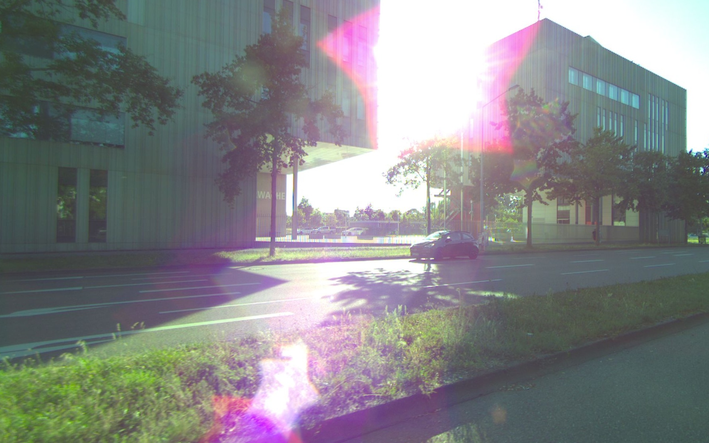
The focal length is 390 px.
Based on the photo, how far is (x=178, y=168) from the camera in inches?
893

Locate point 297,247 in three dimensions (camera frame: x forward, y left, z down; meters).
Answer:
(22.66, 3.32, 1.44)

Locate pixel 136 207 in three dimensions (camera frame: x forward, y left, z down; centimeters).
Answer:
(2157, 1195, -75)

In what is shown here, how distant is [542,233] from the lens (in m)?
41.7

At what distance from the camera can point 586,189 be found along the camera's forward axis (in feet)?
112

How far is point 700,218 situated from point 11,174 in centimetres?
7153

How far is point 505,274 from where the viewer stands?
1160cm

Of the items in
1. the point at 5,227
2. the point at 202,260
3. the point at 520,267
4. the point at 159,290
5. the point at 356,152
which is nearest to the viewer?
the point at 159,290

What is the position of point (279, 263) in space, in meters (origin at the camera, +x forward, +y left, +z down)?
(15.78, 3.00, 1.62)

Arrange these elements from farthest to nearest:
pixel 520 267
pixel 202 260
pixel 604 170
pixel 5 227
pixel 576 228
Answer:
pixel 576 228, pixel 604 170, pixel 5 227, pixel 202 260, pixel 520 267

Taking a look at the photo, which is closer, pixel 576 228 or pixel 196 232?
pixel 196 232

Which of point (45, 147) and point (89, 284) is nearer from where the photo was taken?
point (89, 284)

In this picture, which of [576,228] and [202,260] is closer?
[202,260]

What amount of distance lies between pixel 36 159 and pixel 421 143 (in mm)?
19866

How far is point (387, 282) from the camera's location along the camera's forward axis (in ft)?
32.1

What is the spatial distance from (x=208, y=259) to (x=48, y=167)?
10711 millimetres

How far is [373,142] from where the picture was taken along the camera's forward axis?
30.0 metres

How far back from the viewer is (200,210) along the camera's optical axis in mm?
23302

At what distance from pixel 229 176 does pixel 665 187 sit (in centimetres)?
4902

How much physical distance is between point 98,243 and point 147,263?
8.31m

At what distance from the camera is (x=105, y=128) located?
826 inches

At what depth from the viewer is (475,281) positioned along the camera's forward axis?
32.6ft

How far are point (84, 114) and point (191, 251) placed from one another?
30.1 feet
